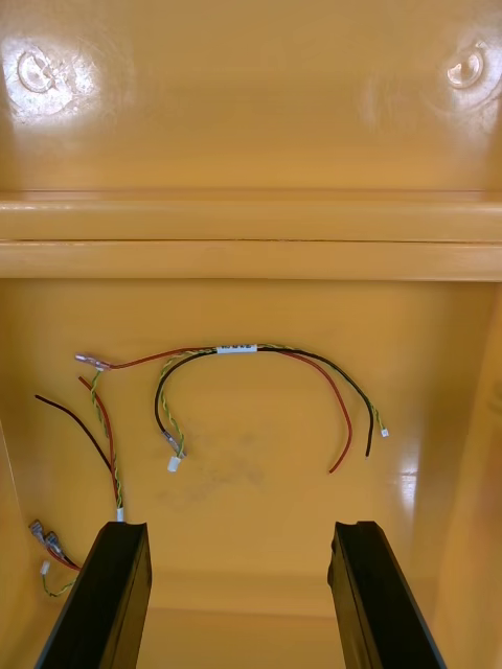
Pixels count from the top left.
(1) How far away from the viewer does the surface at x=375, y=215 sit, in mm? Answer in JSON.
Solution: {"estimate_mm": 158}
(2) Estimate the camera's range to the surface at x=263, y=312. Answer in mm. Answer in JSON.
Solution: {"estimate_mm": 238}
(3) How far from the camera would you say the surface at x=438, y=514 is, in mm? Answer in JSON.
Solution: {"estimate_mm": 281}
